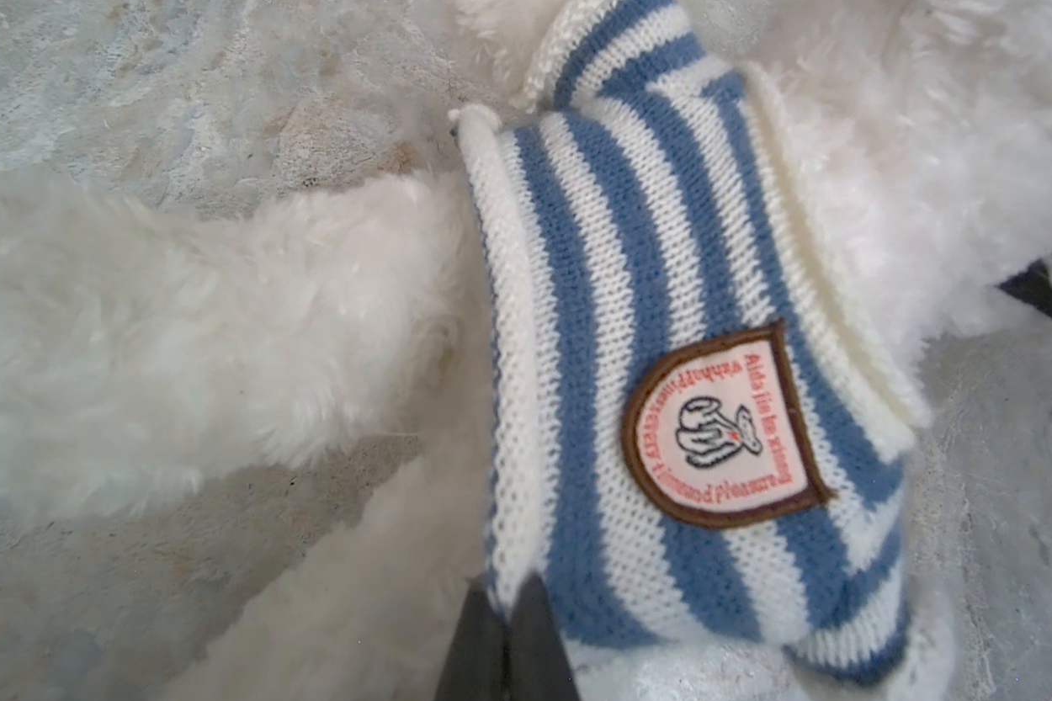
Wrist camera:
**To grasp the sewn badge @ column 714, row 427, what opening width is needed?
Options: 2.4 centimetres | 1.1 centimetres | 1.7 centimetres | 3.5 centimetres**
3.5 centimetres

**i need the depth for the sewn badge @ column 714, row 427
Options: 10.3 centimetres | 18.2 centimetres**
10.3 centimetres

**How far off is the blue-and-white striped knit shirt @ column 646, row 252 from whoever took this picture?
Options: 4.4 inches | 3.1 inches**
4.4 inches

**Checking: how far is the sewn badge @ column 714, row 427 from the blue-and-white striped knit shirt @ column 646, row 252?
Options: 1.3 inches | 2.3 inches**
1.3 inches

